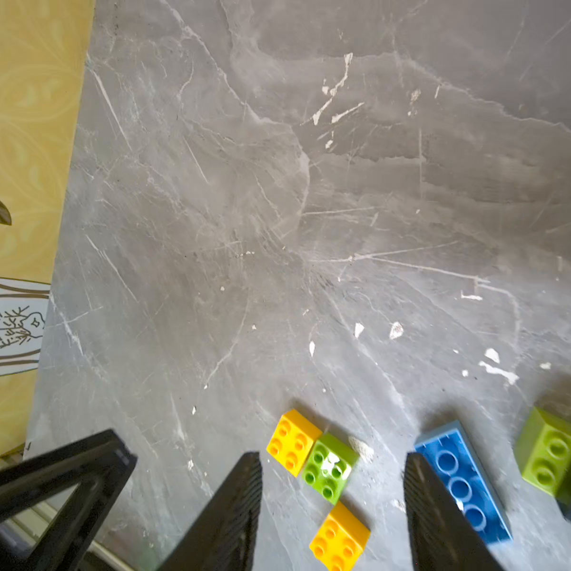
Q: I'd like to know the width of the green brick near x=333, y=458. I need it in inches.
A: About 1.2 in.
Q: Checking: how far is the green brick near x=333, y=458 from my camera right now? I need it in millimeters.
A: About 234 mm.
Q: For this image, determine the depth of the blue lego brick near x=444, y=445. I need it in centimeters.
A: About 20.9 cm.
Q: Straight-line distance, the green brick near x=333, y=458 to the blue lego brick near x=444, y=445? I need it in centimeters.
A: About 7.9 cm.
